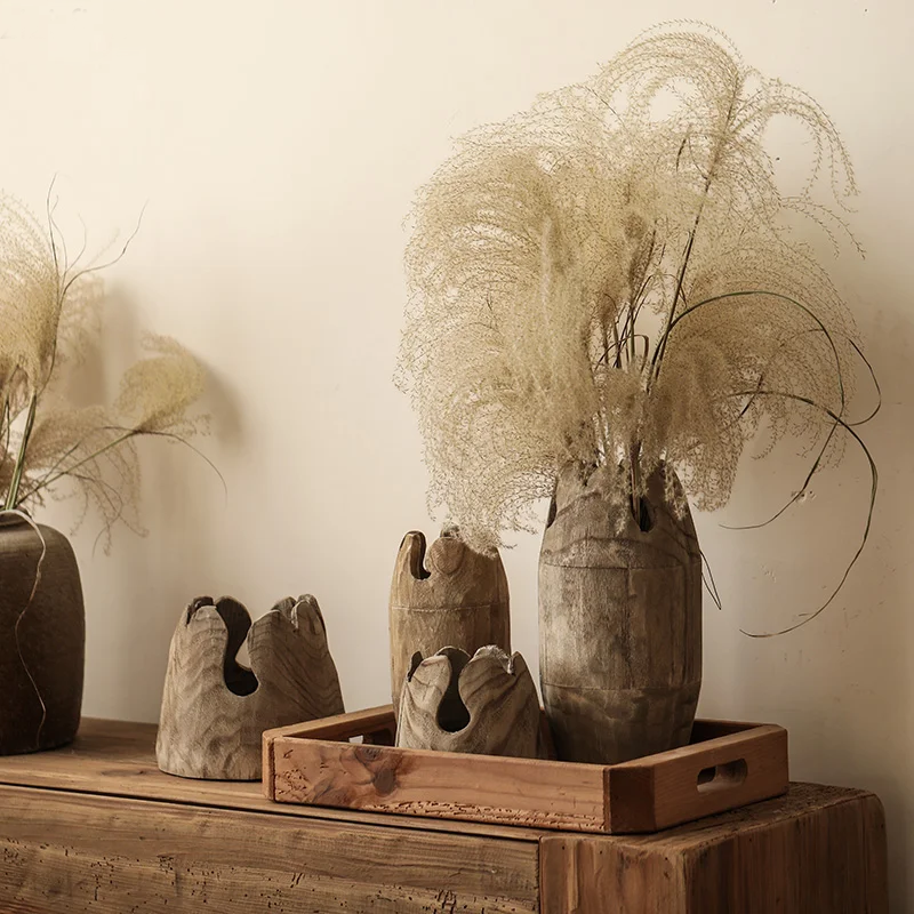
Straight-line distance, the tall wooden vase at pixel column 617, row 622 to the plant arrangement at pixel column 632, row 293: thirty-two centimetres.
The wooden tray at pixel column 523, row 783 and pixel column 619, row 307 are forty-seven centimetres apart.
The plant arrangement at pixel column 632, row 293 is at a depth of two hundred two centimetres.
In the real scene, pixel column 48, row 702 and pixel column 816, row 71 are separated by one hundred ten centimetres, point to point.
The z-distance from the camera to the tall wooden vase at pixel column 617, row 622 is one hundred ninety-eight centimetres.
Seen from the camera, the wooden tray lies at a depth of one hundred ninety-one centimetres.
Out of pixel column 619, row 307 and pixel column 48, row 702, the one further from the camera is pixel column 48, row 702.
